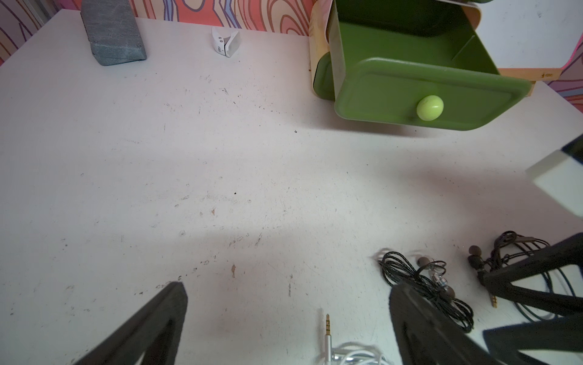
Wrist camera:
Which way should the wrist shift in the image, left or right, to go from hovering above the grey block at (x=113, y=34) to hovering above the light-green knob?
right
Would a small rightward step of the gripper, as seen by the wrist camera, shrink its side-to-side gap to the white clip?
no
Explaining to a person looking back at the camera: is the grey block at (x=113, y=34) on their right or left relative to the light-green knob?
right
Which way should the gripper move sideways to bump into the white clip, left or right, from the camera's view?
left
